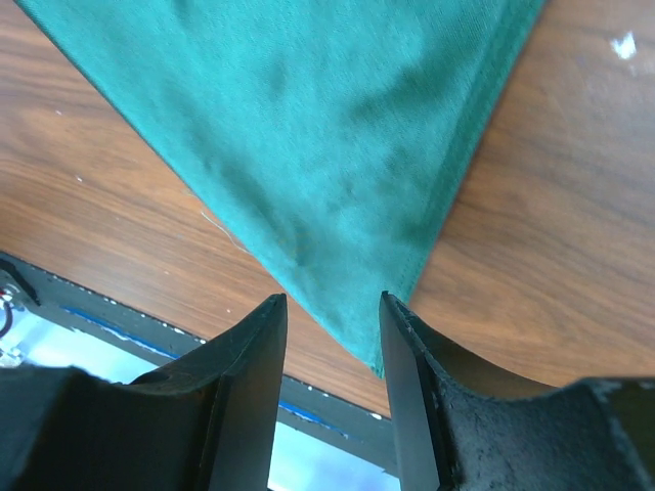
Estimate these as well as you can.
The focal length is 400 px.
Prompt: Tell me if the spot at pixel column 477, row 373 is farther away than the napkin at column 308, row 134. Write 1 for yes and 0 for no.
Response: 0

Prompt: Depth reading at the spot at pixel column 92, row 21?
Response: 14.2 centimetres.

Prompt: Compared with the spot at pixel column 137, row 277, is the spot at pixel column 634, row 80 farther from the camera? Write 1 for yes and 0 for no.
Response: 0

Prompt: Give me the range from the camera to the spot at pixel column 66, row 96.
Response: 18.3 centimetres.

